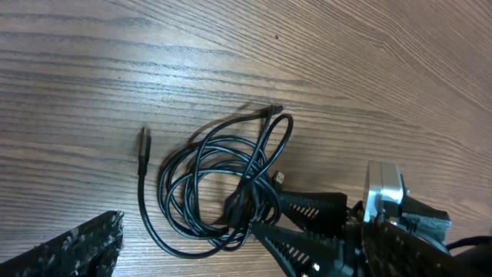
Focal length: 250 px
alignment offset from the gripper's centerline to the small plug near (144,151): 9.4 centimetres to the left and 3.9 centimetres down
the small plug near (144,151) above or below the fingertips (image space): above
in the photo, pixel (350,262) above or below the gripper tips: below
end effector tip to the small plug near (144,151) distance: 16.6 centimetres
